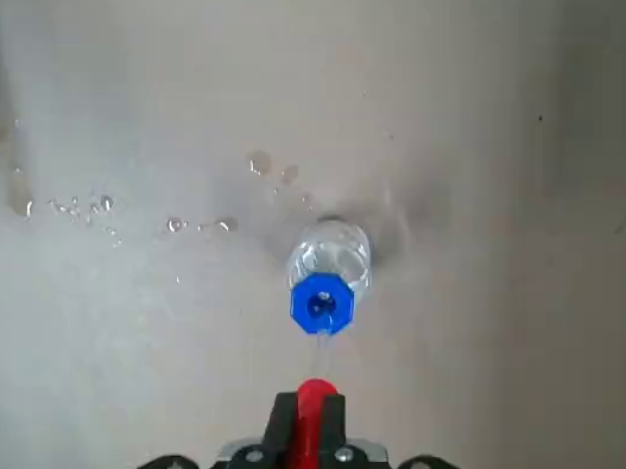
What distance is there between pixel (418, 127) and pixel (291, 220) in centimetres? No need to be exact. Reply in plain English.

The distance of pixel (418, 127) from pixel (291, 220) is about 11 cm.

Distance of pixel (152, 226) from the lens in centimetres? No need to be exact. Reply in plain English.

Seen from the camera, pixel (152, 226) lies at a depth of 36 cm.

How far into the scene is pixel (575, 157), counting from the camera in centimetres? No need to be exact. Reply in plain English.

Pixel (575, 157) appears at a camera distance of 31 cm.

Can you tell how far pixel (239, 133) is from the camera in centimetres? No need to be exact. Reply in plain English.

In camera coordinates, pixel (239, 133) has a depth of 34 cm.

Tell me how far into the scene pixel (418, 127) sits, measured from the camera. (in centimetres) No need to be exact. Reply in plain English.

Pixel (418, 127) sits 32 cm from the camera.

